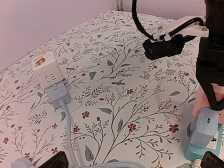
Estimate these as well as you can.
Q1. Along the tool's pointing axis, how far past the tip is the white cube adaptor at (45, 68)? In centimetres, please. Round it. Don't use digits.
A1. twenty-one centimetres

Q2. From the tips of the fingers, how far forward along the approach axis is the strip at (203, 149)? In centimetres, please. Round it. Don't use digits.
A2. eight centimetres

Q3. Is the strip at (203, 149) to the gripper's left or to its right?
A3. right

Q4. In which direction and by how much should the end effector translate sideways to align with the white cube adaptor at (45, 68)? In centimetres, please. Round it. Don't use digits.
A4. left: nineteen centimetres

